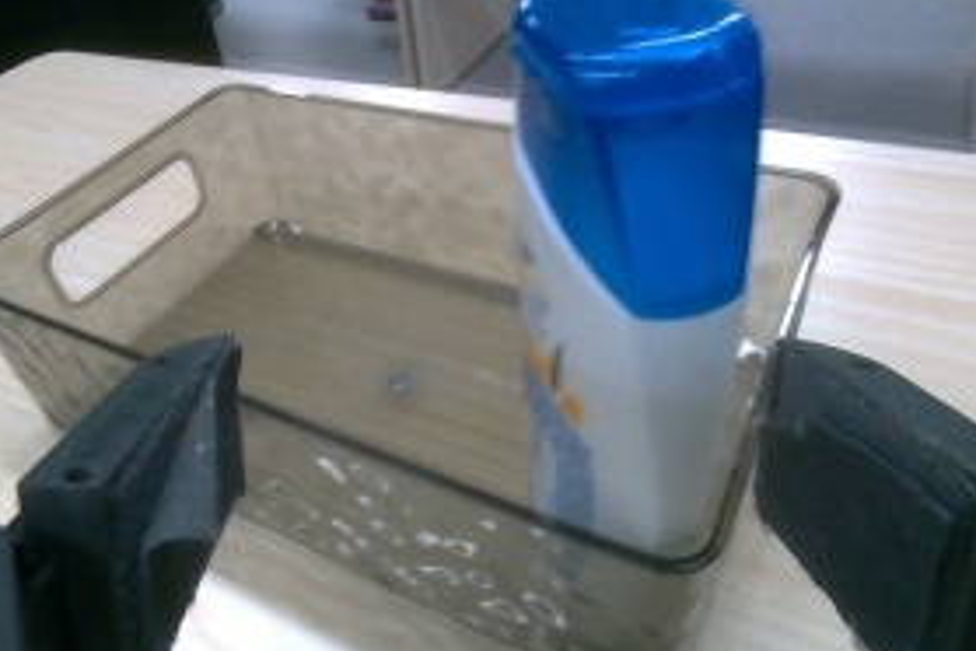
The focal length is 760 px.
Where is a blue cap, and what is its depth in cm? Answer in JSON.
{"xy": [634, 40], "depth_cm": 10.7}
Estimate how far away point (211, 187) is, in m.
0.353
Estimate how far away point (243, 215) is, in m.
0.375
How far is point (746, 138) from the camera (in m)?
0.109
